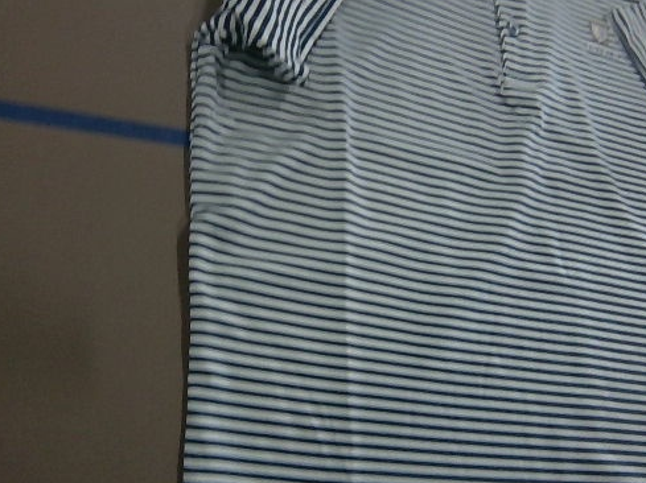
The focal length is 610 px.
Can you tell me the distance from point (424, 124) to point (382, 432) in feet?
0.601

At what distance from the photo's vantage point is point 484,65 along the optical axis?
41.5 centimetres

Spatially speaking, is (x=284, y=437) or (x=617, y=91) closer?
(x=284, y=437)

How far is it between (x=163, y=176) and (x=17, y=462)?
0.141m

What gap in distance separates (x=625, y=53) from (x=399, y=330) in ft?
1.045

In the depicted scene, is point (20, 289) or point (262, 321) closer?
point (20, 289)

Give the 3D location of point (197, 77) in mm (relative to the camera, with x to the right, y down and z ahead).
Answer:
(-66, -87, 321)

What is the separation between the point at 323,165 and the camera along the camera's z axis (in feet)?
1.105

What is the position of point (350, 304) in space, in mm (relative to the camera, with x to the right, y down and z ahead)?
(14, 33, 322)

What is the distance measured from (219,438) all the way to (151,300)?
70 mm

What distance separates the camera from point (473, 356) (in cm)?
34.5

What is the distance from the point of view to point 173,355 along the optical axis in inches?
10.99

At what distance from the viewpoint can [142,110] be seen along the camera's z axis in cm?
30.6

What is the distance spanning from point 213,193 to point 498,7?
0.263 metres

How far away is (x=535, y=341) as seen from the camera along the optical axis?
1.202 ft

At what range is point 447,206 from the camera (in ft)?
1.202

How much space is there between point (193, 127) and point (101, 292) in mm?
97

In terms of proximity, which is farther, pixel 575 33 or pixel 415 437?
pixel 575 33

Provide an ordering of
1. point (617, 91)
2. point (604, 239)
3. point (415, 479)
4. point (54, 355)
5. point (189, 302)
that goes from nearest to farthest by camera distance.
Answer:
point (54, 355) → point (189, 302) → point (415, 479) → point (604, 239) → point (617, 91)

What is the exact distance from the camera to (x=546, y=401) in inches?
14.06

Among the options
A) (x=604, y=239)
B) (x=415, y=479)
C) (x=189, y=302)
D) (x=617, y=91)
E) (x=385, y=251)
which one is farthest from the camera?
(x=617, y=91)

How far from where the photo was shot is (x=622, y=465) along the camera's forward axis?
1.199ft

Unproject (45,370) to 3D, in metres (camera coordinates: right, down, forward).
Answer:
(-0.117, 0.054, 0.256)
